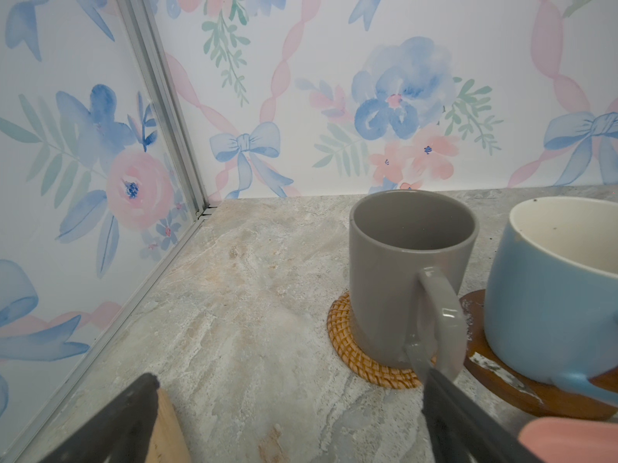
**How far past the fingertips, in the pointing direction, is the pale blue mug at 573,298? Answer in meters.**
I'd say 0.047 meters.

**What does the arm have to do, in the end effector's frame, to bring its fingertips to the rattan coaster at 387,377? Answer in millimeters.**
It's 84 millimeters to the right, 100 millimeters down and 78 millimeters forward.

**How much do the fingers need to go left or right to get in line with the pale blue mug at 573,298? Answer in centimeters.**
15.5 centimeters to the right, more or less.

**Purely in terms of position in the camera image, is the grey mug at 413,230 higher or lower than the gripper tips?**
In the camera image, the grey mug at 413,230 appears higher than the gripper tips.

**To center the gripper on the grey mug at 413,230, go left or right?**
From what I can see, right.

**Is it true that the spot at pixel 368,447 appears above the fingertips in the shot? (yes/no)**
No.

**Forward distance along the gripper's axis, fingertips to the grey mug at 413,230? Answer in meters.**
Looks like 0.132 meters.

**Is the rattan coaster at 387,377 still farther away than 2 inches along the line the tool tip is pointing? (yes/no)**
Yes.

